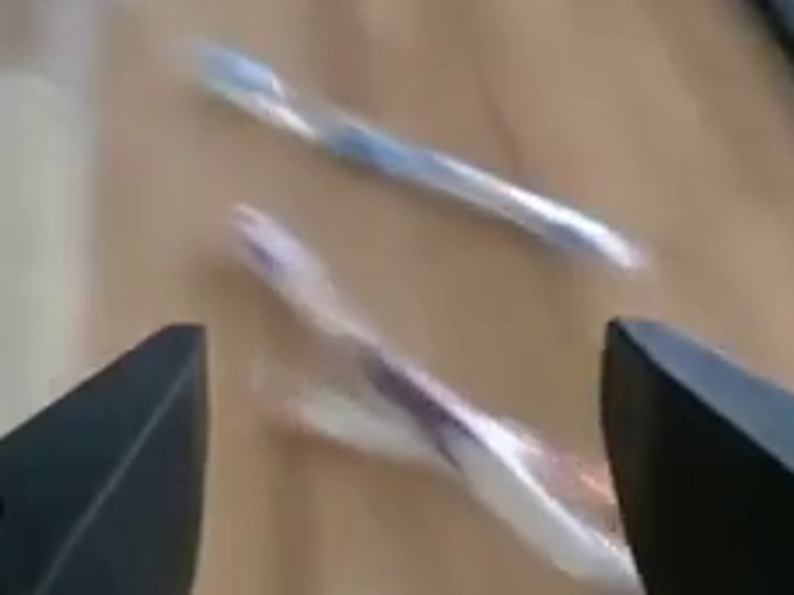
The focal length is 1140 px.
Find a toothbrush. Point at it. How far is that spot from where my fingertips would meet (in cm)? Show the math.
Where the fingertips would meet: pixel (434, 378), depth: about 10.9 cm
Toothbrush: pixel (239, 78), depth: about 47.9 cm
Forward = object depth - fingertip depth = 47.9 - 10.9 = 37.0 cm
Right of the fingertips: about -4.6 cm
Down from the fingertips: about -6.3 cm
Total distance = sqrt(forward^2 + right^2 + down^2) = sqrt(37.0^2 + (-4.6)^2 + (-6.3)^2) = 37.8 cm
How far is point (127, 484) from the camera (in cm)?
7.4
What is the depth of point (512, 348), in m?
0.38
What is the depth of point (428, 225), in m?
0.42
